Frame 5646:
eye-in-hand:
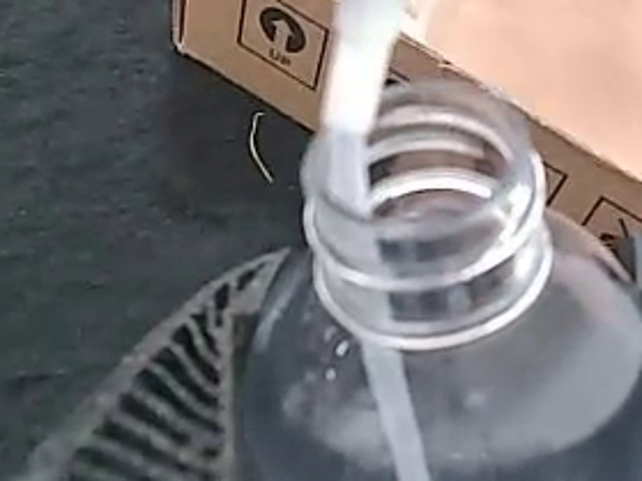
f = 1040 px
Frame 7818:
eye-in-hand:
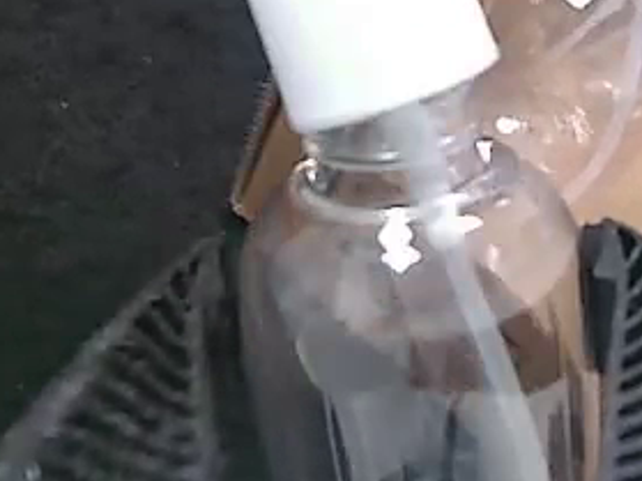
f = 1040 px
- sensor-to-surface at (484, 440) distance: 12.0 cm.
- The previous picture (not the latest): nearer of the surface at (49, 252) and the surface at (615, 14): The surface at (49, 252).
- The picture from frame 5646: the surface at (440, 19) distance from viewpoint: 29.6 cm.
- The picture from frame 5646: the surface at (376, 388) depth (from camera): 9.5 cm.
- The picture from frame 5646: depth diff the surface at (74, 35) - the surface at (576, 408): 18.0 cm.
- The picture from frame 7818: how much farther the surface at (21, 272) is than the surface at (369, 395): 11.0 cm.
